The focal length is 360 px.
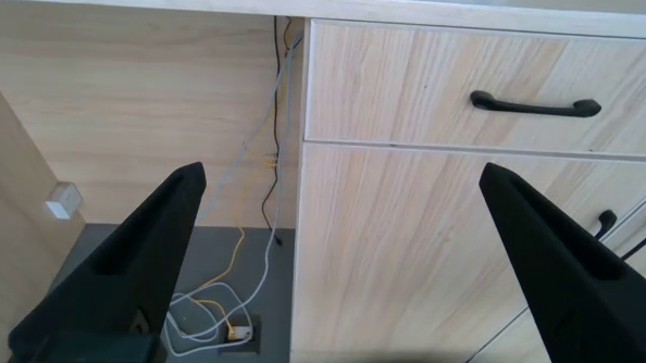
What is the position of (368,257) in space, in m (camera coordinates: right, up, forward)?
(0.068, -0.115, 0.553)

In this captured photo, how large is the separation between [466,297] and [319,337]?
31.4cm

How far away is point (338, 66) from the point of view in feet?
1.097

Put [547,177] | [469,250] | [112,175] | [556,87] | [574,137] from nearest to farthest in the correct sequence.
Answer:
[556,87]
[574,137]
[547,177]
[469,250]
[112,175]

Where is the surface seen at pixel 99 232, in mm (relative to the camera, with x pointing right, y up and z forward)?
(-751, -171, 1234)

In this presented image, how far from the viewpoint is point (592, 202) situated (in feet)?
1.533

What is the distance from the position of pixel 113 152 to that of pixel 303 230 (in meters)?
0.797

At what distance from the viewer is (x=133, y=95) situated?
91.8cm

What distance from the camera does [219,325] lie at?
105.7cm

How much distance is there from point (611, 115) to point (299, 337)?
0.655m

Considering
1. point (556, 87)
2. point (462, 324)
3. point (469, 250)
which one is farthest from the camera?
point (462, 324)

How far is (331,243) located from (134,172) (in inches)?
32.17

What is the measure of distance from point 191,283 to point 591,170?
1.055 m

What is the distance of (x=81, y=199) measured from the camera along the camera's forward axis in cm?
115.6

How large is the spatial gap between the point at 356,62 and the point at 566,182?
0.300m

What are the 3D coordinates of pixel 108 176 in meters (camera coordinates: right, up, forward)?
(-0.651, 0.014, 1.118)

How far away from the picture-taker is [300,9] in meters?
0.298

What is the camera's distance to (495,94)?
355 mm

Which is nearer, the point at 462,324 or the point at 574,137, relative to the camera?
the point at 574,137

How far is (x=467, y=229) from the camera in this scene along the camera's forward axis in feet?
1.661

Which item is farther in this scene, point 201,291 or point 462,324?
point 201,291

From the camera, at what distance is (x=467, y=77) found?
343mm

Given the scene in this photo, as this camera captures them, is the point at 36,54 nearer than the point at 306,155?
No
